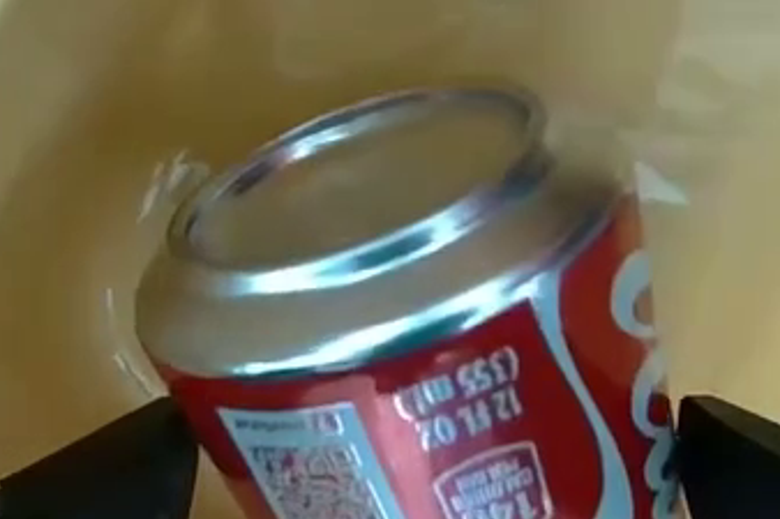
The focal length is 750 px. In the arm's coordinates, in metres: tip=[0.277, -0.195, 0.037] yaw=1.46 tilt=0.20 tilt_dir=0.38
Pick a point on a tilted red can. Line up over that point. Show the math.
Tilted red can: at (421, 344)
Spot straight below the gripper: (434, 427)
Offset right in the image: about -0.007 m
Offset up in the image: about 0.028 m
Image right, in the arm's axes = (cos(yaw), sin(yaw)) = (cos(1.46), sin(1.46)) = (0.111, 0.994)
Image up, in the arm's axes = (-sin(yaw), cos(yaw)) = (-0.994, 0.111)
Move = offset right * image right + offset up * image up = -0.007 * (0.111, 0.994) + 0.028 * (-0.994, 0.111) = (-0.029, -0.004) m
New position = tip + move = (0.277, -0.195) + (-0.029, -0.004) = (0.248, -0.199) m
Length of the move = sqrt((-0.029)^2 + (-0.004)^2) = 0.029 m
Lined up to begin with (within 0.02 m)? 0.029 >= 0.02, so no
